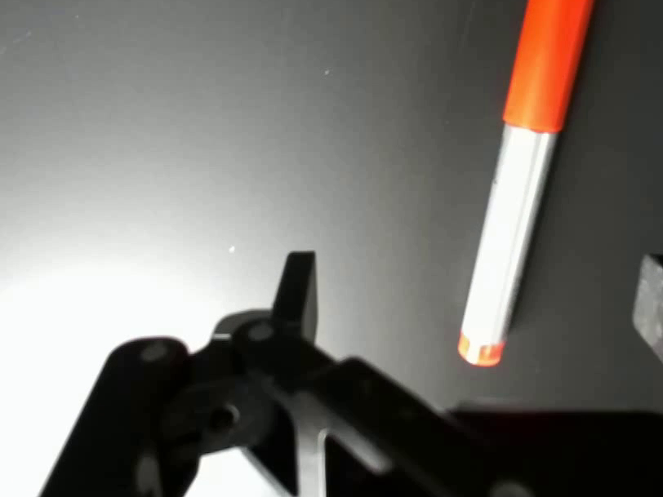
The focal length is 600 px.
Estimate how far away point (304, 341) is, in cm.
11.4
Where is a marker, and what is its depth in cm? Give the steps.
Location: (527, 161)
Endpoints: (498, 158), (550, 170)
Size in the image = sqrt((550 - 498)^2 + (170 - 158)^2) = 53 px
Actual size ≈ 1.7 cm
Distance from the camera = focal length * actual size / size in the image = 600 * 1.7 / 53 = 19.2 cm
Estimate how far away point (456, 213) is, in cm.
21.7
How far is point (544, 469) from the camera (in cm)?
8.0
